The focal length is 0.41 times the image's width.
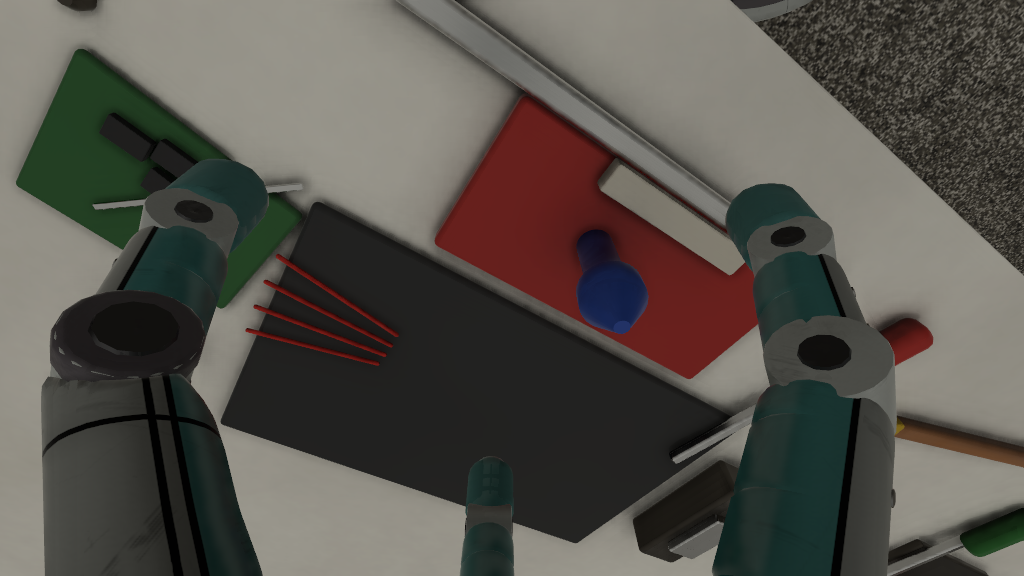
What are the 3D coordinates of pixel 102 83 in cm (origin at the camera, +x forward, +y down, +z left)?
(28.5, -13.2, 26.4)

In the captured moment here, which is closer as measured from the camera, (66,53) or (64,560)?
(64,560)

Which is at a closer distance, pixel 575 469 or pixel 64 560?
pixel 64 560

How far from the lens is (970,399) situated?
47.2 cm

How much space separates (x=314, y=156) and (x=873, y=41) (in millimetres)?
1175

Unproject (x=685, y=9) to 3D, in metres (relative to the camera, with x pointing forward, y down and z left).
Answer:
(0.272, -0.171, -0.107)

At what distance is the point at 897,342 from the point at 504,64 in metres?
0.413

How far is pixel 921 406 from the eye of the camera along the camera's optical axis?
0.478 metres

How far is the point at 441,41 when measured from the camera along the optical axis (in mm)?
281

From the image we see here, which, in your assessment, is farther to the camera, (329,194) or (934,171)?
(934,171)

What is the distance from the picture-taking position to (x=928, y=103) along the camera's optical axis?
3.303 ft

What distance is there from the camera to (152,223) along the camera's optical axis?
2.82 inches

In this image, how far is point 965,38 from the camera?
93.4 cm

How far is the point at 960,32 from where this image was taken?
928 millimetres

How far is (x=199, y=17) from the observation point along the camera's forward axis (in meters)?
0.272

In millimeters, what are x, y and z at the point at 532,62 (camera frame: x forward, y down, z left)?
(273, -139, -13)

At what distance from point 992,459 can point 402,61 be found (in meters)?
0.737

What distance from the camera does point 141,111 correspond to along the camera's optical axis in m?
0.295

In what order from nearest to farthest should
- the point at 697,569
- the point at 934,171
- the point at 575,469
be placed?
the point at 575,469 → the point at 697,569 → the point at 934,171

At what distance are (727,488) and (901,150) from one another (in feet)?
3.466

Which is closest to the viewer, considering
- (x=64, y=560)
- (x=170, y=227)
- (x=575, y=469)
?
(x=64, y=560)

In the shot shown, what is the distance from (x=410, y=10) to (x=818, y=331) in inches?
10.95

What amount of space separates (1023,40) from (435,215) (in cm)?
136.7
